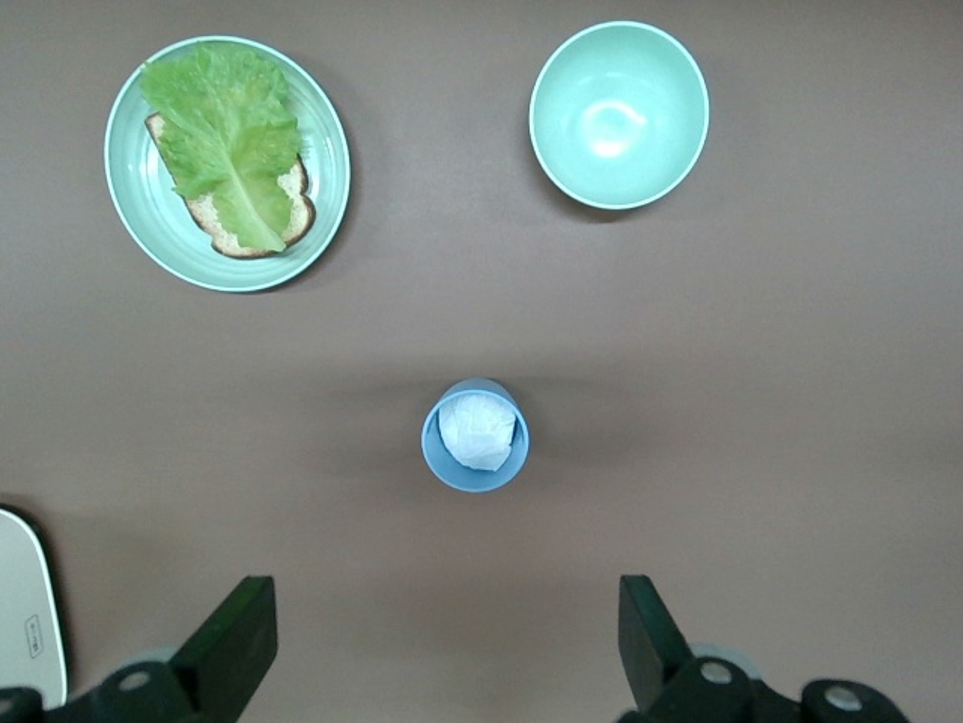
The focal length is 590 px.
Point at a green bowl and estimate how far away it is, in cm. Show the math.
Position in the image: (620, 97)
Edge pixels: (530, 115), (707, 115)
Apparent size = 707 − 530 = 177 px
Real size ≈ 13.3 cm
Depth = focal length × real size ÷ apparent size = 590 × 13.3 ÷ 177 = 44.3 cm
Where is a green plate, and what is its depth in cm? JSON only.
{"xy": [155, 217], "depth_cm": 48.8}
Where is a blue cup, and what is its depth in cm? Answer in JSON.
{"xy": [449, 470], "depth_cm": 47.2}
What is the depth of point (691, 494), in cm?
54.6
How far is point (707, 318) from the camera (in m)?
0.52
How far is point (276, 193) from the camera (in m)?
0.47
